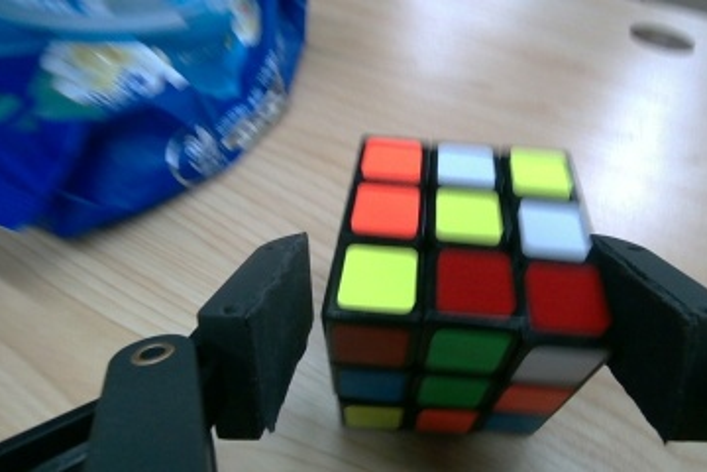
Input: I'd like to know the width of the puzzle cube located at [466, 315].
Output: I'd put it at 4.9 cm.
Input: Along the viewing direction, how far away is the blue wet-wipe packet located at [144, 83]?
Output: Roughly 16.5 cm from the viewpoint.
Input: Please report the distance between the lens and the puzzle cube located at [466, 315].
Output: The puzzle cube located at [466, 315] sits about 7.0 cm away.
